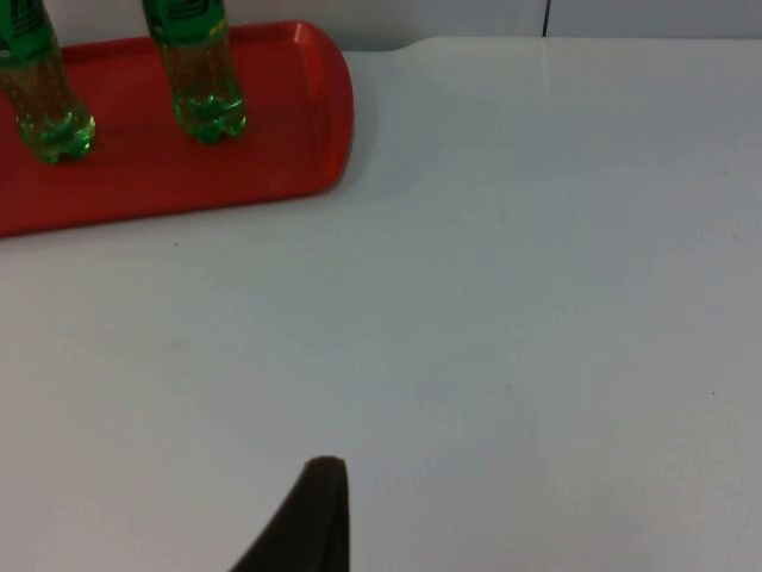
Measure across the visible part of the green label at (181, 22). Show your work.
Real span ~ 5.7 cm
Edge pixels: (148, 22), (225, 22)
Span in pixels = 225 - 148 = 77 px
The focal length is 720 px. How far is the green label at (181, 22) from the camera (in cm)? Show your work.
Distance = focal length * real span / span in pixels = 720 * 5.7 / 77 = 53.3 cm
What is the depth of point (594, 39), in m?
0.721
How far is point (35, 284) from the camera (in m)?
0.539
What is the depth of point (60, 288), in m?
0.535
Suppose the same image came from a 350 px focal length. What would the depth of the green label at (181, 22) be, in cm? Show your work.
Distance = focal length * real span / span in pixels = 350 * 5.7 / 77 = 25.9 cm
